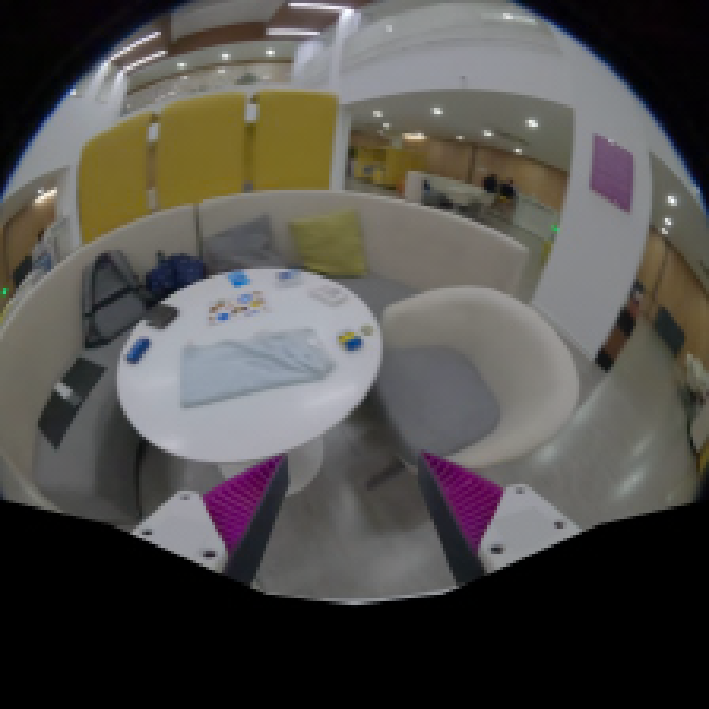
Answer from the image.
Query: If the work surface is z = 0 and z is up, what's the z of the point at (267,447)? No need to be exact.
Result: Relative to the work surface, the height of the point at (267,447) is 0 centimeters.
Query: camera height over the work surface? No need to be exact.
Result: The camera is 50 centimeters above the work surface.
